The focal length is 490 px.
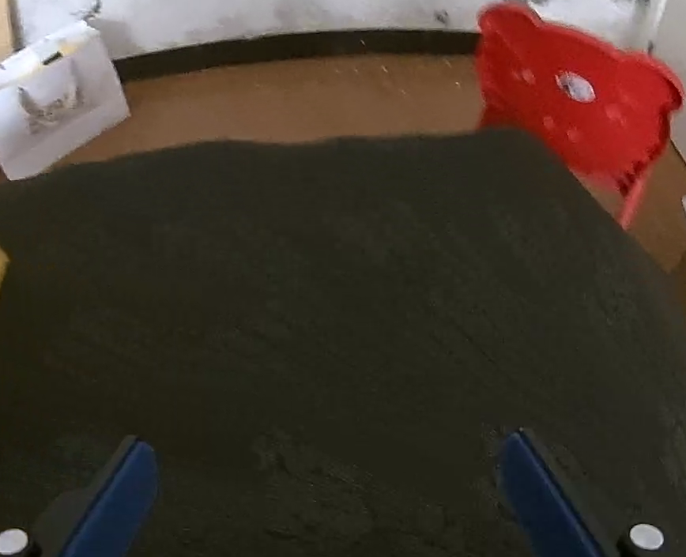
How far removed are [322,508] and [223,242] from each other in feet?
0.86

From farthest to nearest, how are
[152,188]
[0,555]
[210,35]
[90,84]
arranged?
[210,35], [90,84], [152,188], [0,555]

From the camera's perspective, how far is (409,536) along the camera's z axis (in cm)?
29.1

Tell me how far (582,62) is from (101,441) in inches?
27.95

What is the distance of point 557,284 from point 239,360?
0.29 meters

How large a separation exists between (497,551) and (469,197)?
1.113ft

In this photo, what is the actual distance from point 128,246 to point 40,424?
199 millimetres

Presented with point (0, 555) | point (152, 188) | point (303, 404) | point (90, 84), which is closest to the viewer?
point (0, 555)

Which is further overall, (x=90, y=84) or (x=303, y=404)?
(x=90, y=84)

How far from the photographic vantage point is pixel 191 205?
0.49 metres

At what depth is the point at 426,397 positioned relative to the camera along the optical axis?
0.35 metres

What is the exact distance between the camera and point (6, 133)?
43.62 inches

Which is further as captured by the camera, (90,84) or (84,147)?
(84,147)

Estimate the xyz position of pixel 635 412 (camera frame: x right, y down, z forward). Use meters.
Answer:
(0.242, 0.106, 0.336)

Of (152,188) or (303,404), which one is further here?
(152,188)

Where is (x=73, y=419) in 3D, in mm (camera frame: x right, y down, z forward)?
(-222, 113, 343)

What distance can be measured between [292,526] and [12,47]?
5.832ft

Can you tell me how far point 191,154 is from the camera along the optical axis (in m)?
0.55

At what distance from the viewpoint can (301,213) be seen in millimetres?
476

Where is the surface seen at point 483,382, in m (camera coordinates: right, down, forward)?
(0.109, 0.080, 0.361)

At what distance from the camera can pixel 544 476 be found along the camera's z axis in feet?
0.30

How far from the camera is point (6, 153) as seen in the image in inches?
45.38

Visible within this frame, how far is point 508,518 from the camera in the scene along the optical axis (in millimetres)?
294
